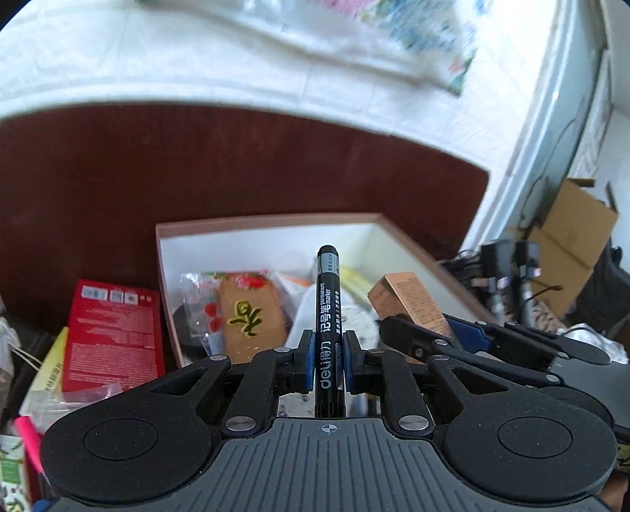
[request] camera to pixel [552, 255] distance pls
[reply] 1022 millimetres
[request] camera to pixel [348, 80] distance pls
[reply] 306 millimetres
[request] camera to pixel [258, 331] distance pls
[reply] 256 millimetres
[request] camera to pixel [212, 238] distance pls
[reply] 294 millimetres
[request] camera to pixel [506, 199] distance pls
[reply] 758 millimetres
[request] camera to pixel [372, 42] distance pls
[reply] 254 millimetres
